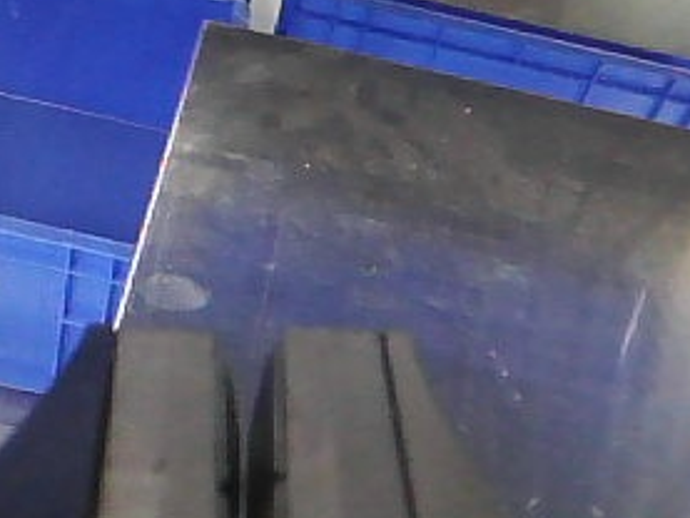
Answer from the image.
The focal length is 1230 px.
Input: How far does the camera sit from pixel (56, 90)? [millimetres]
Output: 1078 millimetres.
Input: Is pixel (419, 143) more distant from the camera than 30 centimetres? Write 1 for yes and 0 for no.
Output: 1
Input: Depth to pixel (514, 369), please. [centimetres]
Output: 45.4 centimetres.
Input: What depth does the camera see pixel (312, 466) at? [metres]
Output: Estimated at 0.098 metres.
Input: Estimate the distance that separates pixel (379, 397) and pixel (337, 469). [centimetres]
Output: Around 1.1 centimetres.
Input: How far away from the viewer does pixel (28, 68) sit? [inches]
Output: 41.8 inches.
